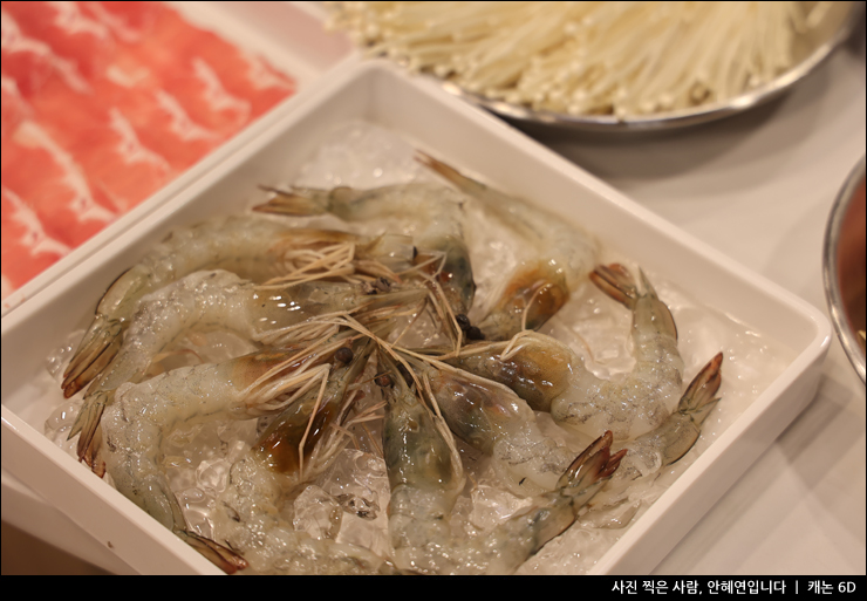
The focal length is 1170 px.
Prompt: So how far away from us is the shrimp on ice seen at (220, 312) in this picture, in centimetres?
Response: 34.6cm.

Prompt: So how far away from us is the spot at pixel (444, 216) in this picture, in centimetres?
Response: 37.2cm.

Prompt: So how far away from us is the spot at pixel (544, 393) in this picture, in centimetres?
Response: 33.3cm.

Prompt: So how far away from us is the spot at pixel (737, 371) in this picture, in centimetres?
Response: 35.6cm.

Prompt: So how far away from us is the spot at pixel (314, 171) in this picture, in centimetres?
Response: 40.7cm.

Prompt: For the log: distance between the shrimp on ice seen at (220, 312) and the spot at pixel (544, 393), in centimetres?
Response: 9.8cm.

